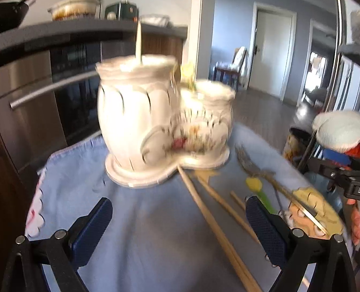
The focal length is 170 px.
how much farther is pixel (227, 71) compared to the pale stick @ (138, 40)

about 2604 mm

Distance between the pale stick @ (138, 40) and the white ceramic double-pot utensil holder @ (163, 122) please

about 117 mm

Find the depth of the white ceramic double-pot utensil holder @ (163, 122).

about 158 mm

Which one is more distant from the lens: pixel (37, 172) or the blue cloth @ (142, 246)?

pixel (37, 172)

